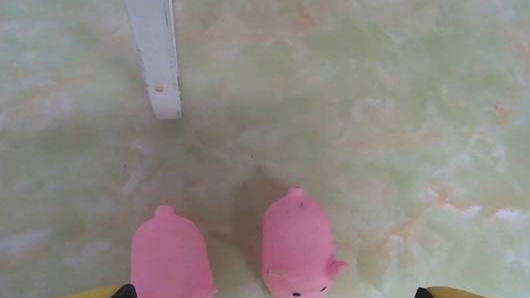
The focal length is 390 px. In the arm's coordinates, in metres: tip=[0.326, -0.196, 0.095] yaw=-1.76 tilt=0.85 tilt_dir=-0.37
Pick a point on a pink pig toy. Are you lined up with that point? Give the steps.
Pink pig toy: pixel (173, 280)
Where the gripper would land if it went straight down: (239, 284)
Offset right in the picture ~ -0.027 m
Offset up in the picture ~ 0.001 m
Picture right, in the arm's axes = (cos(yaw), sin(yaw)) = (cos(-1.76), sin(-1.76)) = (-0.188, -0.982)
Picture up, in the arm's axes = (-sin(yaw), cos(yaw)) = (0.982, -0.188)
Move = offset right * picture right + offset up * picture up = -0.027 * (-0.188, -0.982) + 0.001 * (0.982, -0.188) = (0.006, 0.026) m
Goal = tip + move = (0.326, -0.196) + (0.006, 0.026) = (0.332, -0.170) m
Distance to move = sqrt(0.006**2 + 0.026**2) = 0.027 m
Lined up (within 0.02 m)? 0.027 >= 0.02, so no
